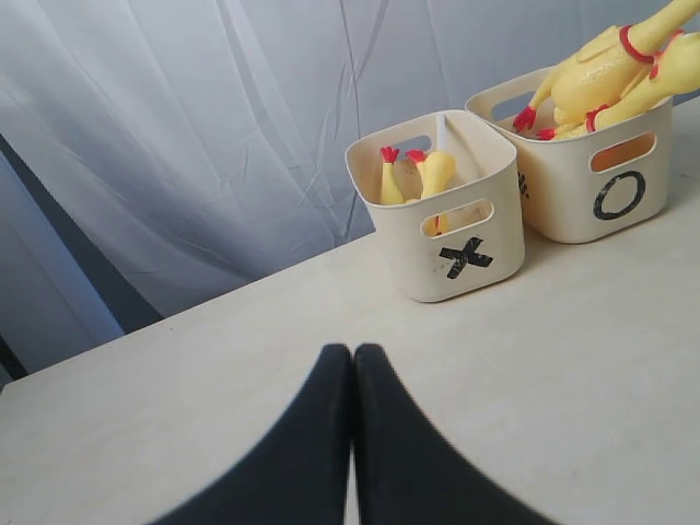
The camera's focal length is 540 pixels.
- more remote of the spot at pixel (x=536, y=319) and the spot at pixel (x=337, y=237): spot at pixel (x=337, y=237)
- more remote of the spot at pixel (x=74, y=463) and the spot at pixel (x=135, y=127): spot at pixel (x=135, y=127)
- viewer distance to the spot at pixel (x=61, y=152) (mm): 883
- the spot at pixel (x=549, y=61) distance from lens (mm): 938
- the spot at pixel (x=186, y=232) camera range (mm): 991
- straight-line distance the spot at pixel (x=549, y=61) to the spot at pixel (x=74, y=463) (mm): 915
